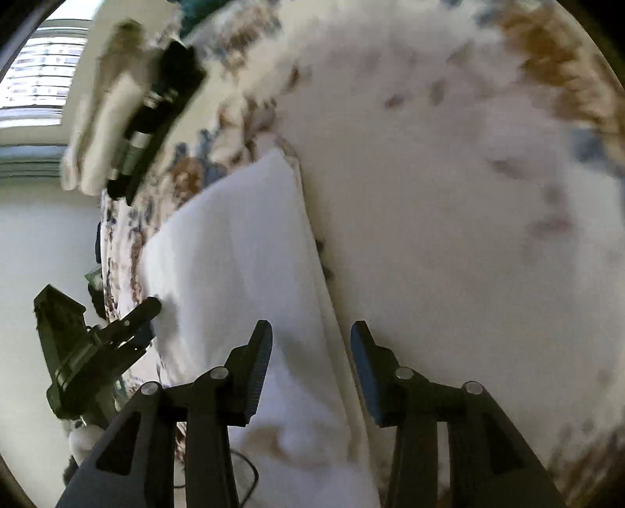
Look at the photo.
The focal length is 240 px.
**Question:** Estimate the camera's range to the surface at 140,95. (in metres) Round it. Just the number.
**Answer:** 0.22

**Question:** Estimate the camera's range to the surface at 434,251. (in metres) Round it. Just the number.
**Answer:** 0.11

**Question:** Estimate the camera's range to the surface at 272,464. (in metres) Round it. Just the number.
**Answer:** 0.15

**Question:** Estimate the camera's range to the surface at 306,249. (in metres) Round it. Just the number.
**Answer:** 0.14

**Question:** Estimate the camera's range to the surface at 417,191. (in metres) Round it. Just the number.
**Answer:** 0.11

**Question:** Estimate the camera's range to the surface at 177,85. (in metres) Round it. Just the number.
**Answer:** 0.24

